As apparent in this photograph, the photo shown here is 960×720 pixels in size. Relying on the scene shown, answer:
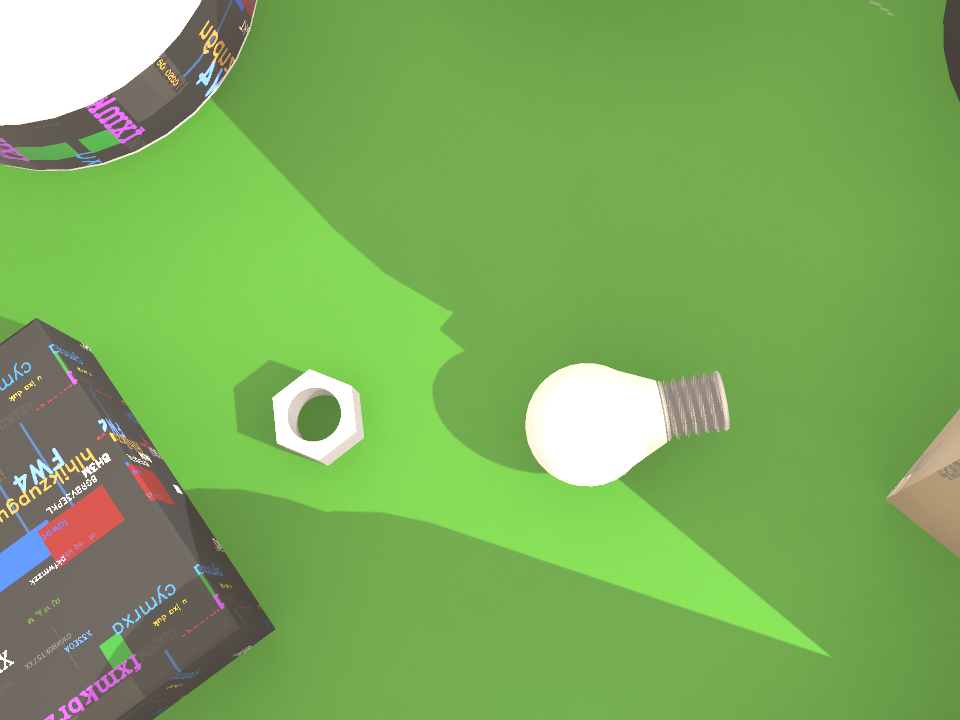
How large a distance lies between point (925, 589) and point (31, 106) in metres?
0.194

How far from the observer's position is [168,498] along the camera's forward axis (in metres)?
0.257

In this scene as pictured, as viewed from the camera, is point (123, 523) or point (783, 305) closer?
point (123, 523)

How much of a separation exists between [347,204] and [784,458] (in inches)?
4.08

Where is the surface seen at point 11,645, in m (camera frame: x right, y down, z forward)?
(-0.085, 0.052, 0.244)

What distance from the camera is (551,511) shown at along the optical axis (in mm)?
266

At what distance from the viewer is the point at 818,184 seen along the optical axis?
10.77 inches

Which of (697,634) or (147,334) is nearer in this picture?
(697,634)

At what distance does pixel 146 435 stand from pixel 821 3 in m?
0.166

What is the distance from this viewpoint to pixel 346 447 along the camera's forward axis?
26.9cm

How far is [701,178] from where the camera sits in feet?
0.906

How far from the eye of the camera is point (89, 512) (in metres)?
0.247

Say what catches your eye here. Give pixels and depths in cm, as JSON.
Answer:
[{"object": "nut", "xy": [297, 399], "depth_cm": 26.9}]

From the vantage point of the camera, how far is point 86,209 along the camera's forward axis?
289mm

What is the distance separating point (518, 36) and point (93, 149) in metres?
0.092

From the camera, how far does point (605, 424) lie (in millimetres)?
245

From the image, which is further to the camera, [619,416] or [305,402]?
[305,402]

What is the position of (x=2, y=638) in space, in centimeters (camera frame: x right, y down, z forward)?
(-8.7, 5.1, 24.4)
